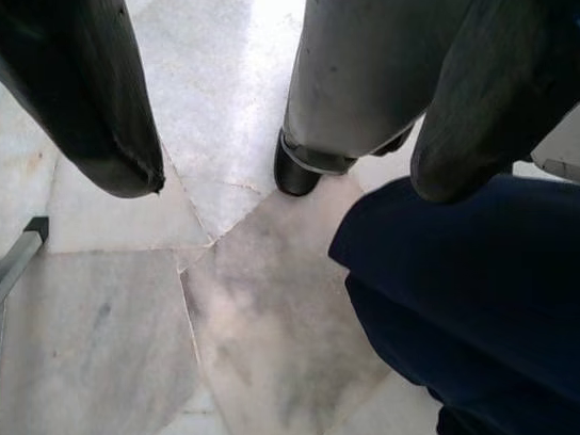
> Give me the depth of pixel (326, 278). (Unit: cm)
60 cm
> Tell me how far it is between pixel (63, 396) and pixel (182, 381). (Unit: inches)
6 in
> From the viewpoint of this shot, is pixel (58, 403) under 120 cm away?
Yes
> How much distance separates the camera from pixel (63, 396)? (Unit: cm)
56 cm
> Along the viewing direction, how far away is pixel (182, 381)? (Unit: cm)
57 cm
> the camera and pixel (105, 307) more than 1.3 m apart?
No
